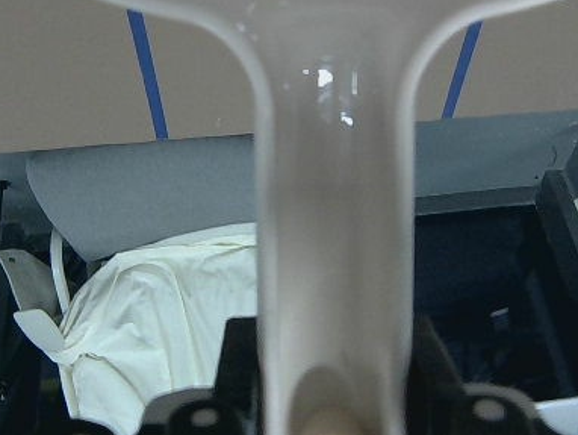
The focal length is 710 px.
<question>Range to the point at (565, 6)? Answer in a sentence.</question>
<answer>As far as I can tell, the point at (565, 6) is 0.512 metres from the camera.</answer>
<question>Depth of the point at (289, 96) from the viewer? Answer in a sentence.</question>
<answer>From where the picture was taken, the point at (289, 96) is about 0.146 metres away.</answer>
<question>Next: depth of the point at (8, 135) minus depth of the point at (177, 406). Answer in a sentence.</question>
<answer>Subtracting the depth of the point at (177, 406) from that of the point at (8, 135) gives 0.443 metres.</answer>
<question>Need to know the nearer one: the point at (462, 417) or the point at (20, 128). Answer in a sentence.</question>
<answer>Of the point at (462, 417) and the point at (20, 128), the lower depth value goes to the point at (462, 417).</answer>
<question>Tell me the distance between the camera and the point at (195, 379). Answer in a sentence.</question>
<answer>The distance between the lens and the point at (195, 379) is 1.550 metres.</answer>
